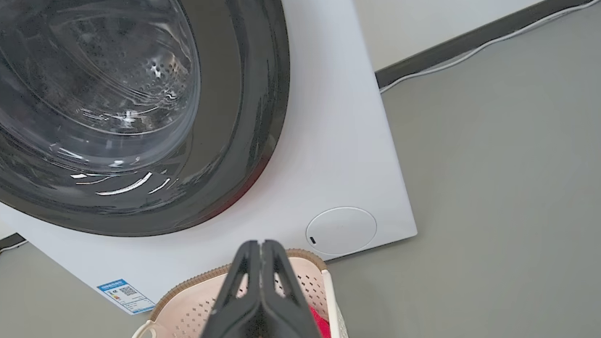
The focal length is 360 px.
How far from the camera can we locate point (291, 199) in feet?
1.655

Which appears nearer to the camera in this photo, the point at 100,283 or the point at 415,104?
the point at 100,283

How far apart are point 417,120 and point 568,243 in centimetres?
37.0

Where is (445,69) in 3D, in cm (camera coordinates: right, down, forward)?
(33.3, -22.8, 88.6)

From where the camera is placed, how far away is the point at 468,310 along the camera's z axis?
49.1cm

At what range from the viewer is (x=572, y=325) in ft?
1.445

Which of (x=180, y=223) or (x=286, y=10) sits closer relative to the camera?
(x=286, y=10)

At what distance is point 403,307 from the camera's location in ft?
1.714

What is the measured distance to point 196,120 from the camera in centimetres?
38.3

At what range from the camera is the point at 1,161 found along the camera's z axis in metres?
0.414

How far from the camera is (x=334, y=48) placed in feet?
1.245

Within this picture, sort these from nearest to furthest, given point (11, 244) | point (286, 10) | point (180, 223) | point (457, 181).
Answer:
point (286, 10) → point (180, 223) → point (457, 181) → point (11, 244)

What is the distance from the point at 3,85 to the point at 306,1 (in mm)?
373

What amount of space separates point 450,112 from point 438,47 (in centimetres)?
17.8

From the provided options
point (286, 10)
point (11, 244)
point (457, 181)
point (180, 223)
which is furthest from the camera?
point (11, 244)

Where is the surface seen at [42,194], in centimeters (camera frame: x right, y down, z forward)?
(-35.4, 3.4, 44.0)

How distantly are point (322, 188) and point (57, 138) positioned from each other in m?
0.366

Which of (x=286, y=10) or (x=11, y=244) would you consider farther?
(x=11, y=244)

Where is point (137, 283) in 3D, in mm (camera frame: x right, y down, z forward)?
(-306, 216, 620)

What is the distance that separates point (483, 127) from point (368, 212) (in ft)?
1.094

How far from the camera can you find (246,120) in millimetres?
379

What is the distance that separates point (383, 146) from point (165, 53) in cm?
28.6

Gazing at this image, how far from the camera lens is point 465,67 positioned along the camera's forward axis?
861 millimetres
